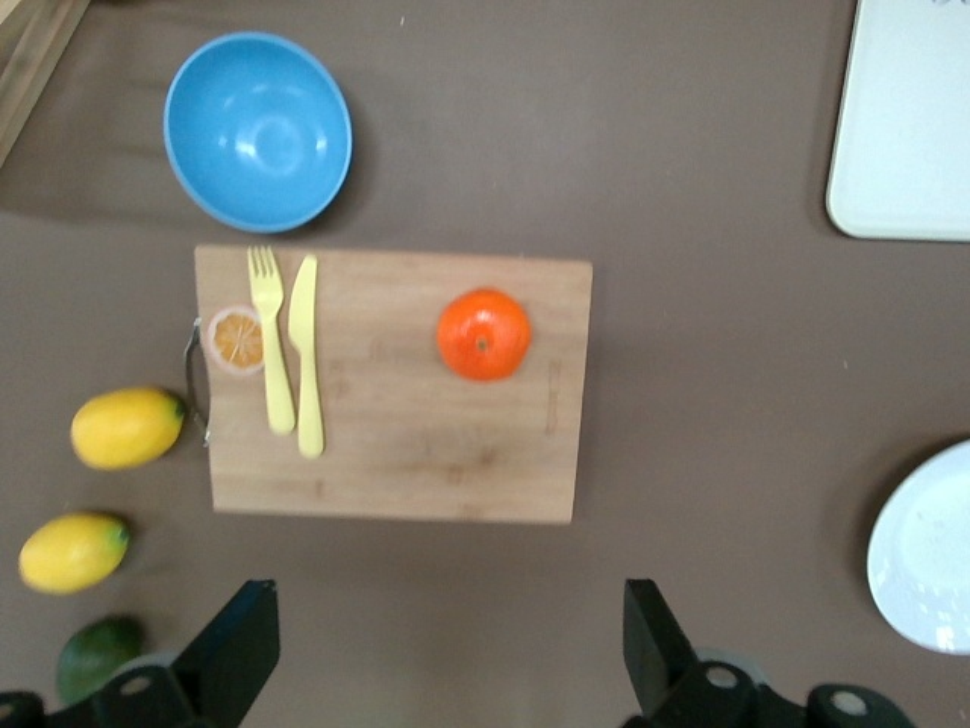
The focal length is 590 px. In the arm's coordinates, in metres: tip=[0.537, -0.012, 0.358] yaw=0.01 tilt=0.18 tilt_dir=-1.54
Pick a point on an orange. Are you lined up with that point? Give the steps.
Orange: at (482, 326)
Spot straight below the gripper: (474, 349)
Gap right in the picture ≈ 0.007 m
Gap up in the picture ≈ 0.017 m
Picture right, in the arm's axes = (cos(yaw), sin(yaw)) = (cos(0.01), sin(0.01)) = (1.000, 0.010)
Picture up, in the arm's axes = (-sin(yaw), cos(yaw)) = (-0.010, 1.000)
Move = gap right · picture right + gap up · picture up = 0.007 · (1.000, 0.010) + 0.017 · (-0.010, 1.000) = (0.007, 0.017) m
Target = tip + move = (0.537, -0.012) + (0.007, 0.017) = (0.544, 0.005) m
Length of the move = √(0.007² + 0.017²) = 0.018 m
Lined up (within 0.02 m)? 0.018 < 0.02, so yes
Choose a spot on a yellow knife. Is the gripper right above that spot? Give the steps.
Yellow knife: at (311, 440)
Spot straight below the gripper: (474, 349)
Gap right in the picture ≈ -0.147 m
Gap up in the picture ≈ -0.090 m
Picture right, in the arm's axes = (cos(yaw), sin(yaw)) = (cos(0.01), sin(0.01)) = (1.000, 0.010)
Picture up, in the arm's axes = (-sin(yaw), cos(yaw)) = (-0.010, 1.000)
Move = gap right · picture right + gap up · picture up = -0.147 · (1.000, 0.010) + (-0.090) · (-0.010, 1.000) = (-0.146, -0.091) m
Target = tip + move = (0.537, -0.012) + (-0.146, -0.091) = (0.391, -0.103) m
Length of the move = √((-0.146)² + (-0.091)²) = 0.172 m
Lined up (within 0.02 m)? 0.172 ≥ 0.02, so no
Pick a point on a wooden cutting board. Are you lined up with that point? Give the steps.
Wooden cutting board: at (429, 443)
Spot straight below the gripper: (474, 349)
Gap right in the picture ≈ -0.043 m
Gap up in the picture ≈ -0.097 m
Picture right, in the arm's axes = (cos(yaw), sin(yaw)) = (cos(0.01), sin(0.01)) = (1.000, 0.010)
Picture up, in the arm's axes = (-sin(yaw), cos(yaw)) = (-0.010, 1.000)
Move = gap right · picture right + gap up · picture up = -0.043 · (1.000, 0.010) + (-0.097) · (-0.010, 1.000) = (-0.042, -0.097) m
Target = tip + move = (0.537, -0.012) + (-0.042, -0.097) = (0.495, -0.109) m
Length of the move = √((-0.042)² + (-0.097)²) = 0.106 m
Lined up (within 0.02 m)? 0.106 ≥ 0.02, so no
